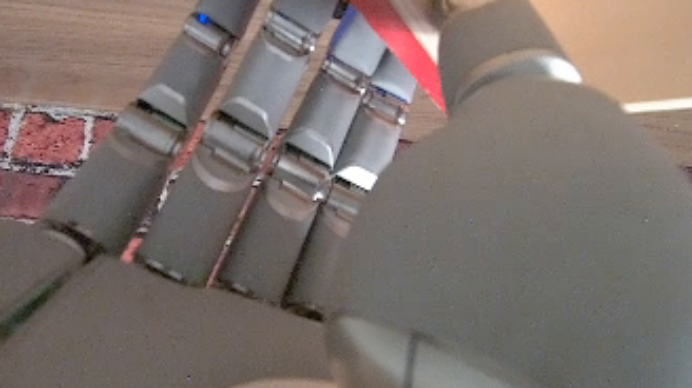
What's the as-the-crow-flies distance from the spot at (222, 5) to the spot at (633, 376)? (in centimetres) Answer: Around 11.0 cm.
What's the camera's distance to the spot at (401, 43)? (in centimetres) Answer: Around 11.8 cm.
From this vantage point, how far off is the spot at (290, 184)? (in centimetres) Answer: Around 11.6 cm.
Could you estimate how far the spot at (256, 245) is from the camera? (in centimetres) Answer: Around 10.8 cm.
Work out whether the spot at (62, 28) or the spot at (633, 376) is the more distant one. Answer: The spot at (62, 28).
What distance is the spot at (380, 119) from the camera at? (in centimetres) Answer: Around 13.1 cm.
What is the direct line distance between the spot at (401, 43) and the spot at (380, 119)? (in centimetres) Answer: Around 2.1 cm.
